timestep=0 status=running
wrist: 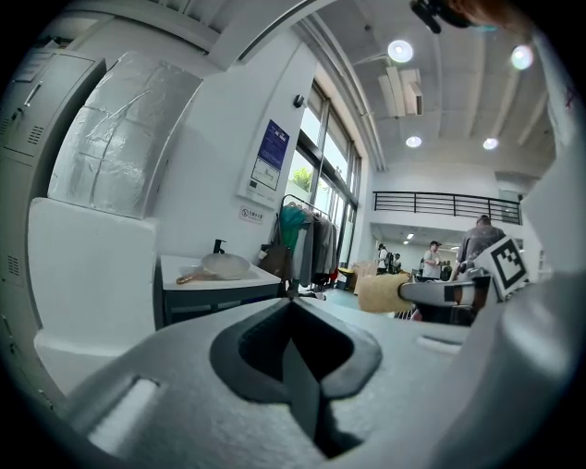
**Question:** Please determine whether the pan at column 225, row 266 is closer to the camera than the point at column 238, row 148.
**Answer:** yep

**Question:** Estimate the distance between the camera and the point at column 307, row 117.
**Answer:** 2.16m

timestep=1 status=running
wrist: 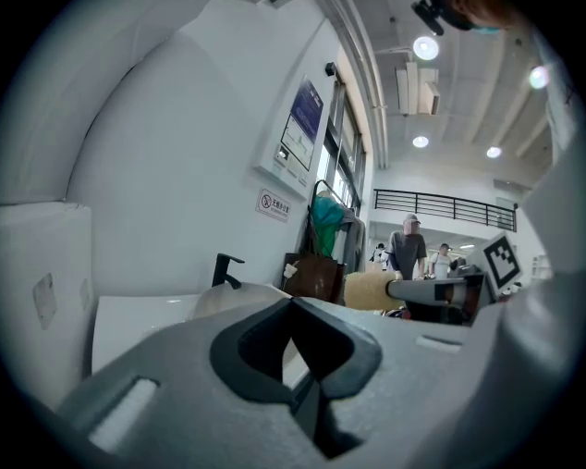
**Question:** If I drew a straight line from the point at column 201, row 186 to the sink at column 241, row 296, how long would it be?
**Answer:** 0.39m

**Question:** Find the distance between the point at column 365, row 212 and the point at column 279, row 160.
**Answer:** 4.18m

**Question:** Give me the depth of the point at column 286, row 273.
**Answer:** 0.80m

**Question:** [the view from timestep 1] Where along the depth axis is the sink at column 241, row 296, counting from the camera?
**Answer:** 0.43m

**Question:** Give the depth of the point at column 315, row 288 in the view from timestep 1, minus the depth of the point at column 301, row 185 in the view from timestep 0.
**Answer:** -1.57m

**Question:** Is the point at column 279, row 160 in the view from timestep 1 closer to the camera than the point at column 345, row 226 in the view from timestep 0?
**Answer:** yep

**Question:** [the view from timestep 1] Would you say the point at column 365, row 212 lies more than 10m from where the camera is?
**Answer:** nope

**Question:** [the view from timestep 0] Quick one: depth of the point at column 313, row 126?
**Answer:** 2.34m

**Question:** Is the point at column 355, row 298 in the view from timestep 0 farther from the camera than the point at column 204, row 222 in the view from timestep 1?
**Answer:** yep

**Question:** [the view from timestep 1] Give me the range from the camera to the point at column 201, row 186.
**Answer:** 0.41m

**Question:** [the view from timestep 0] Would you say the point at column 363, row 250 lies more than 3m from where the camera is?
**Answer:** yep

